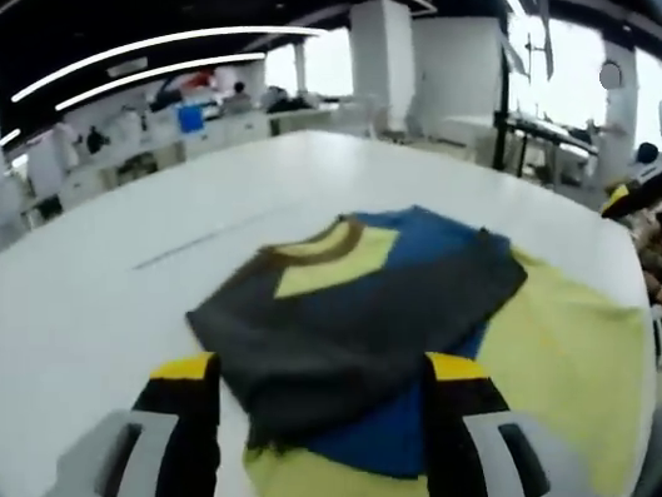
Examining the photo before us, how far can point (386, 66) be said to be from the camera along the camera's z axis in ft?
11.252

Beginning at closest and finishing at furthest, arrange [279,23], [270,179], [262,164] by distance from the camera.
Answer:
[270,179] → [262,164] → [279,23]

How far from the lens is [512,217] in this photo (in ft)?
1.143

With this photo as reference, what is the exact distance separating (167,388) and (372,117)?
2.771 m

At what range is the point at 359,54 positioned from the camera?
145.08 inches

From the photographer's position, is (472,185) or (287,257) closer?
(287,257)

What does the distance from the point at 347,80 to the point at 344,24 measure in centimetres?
133.7

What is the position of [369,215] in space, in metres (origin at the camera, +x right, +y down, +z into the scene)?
(0.053, -0.044, 0.356)

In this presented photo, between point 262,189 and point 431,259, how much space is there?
1.105ft

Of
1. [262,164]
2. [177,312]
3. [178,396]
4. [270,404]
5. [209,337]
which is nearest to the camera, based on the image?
[178,396]

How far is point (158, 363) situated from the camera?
16.8 cm

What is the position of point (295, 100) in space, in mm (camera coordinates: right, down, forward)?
(-345, -1517, 2420)

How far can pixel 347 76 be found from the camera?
14.815 feet

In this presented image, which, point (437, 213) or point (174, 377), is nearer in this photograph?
point (174, 377)

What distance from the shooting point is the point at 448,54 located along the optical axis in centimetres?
333.0

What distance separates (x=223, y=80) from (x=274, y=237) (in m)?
6.793

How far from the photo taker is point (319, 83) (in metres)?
5.068

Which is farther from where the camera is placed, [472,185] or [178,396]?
[472,185]

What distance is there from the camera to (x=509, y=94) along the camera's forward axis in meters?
0.601

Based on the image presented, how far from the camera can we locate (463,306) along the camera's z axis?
0.204 metres

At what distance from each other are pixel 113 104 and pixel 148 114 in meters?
4.710

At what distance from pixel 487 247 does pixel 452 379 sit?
0.225 metres

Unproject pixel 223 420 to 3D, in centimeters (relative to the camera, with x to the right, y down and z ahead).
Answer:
(-6.8, 11.1, 13.5)
